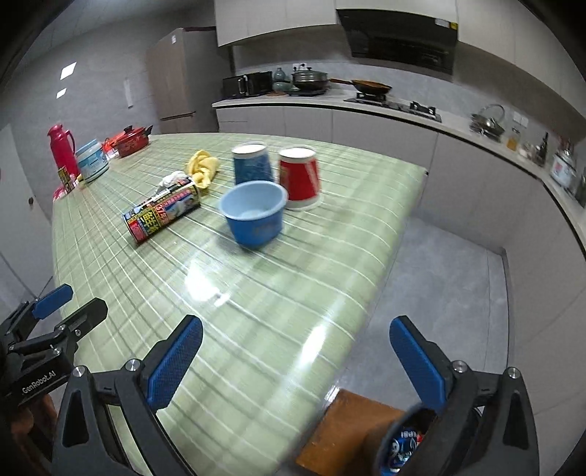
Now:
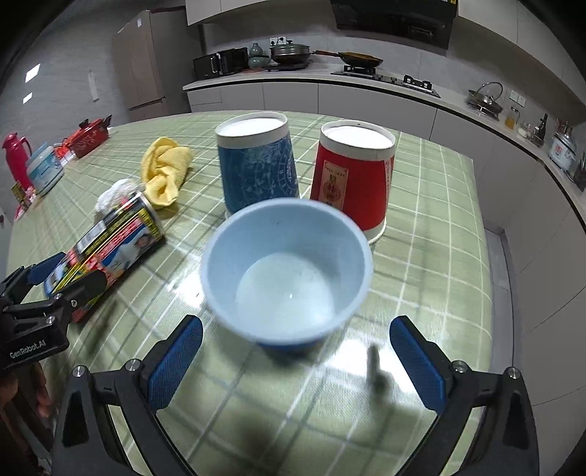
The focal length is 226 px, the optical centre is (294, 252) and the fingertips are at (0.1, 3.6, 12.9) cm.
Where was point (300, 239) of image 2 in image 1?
[263, 200]
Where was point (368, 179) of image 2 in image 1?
[299, 173]
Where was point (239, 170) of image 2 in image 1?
[241, 169]
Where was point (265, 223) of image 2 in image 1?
[246, 192]
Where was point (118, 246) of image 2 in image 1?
[175, 201]
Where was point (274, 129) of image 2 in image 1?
[260, 150]
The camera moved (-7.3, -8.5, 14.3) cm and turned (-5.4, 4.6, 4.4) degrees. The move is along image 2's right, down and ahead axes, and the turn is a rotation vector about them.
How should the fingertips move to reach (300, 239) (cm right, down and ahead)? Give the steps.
Same point in image 1: (263, 200)
Lens distortion: small
With the camera's turn undone = (263, 200) rotated by (5.4, -4.6, -4.4) degrees = (238, 179)
Disparity in x = 238 - 300 = -62 px
Pixels from centre = 238 - 294 = -56 px
Depth = (focal length × move right - pixels from centre × move ahead) / disparity = (226 × (-7.3) - (-56) × 14.3) / (-62) = (-1649.8 - (-800.8)) / (-62) = -849 / (-62) = 13.7 cm
Right of the camera = (x - centre x) × depth / focal length = (300 - 294) × 13.7 / 226 = 0.4 cm
Down from the camera = (y - centre y) × depth / focal length = (239 - 252) × 13.7 / 226 = -0.8 cm
Offset = (right, down, depth) - fingertips = (0.4, -0.8, 13.7) - (0.1, 3.6, 12.9) = (0.3, -4.4, 0.8) cm
Between the fingers? no
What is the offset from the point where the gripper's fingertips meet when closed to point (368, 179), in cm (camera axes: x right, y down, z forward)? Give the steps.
Same point in image 1: (299, 173)
Lens distortion: too large to triangulate
Depth ≈ 12.9 cm
Right of the camera ≈ 4.6 cm
Down from the camera ≈ -4.5 cm
Offset = (right, down, depth) - fingertips = (4.6, -4.5, 12.9) - (0.1, 3.6, 12.9) = (4.5, -8.1, 0.0) cm
Between the fingers? no
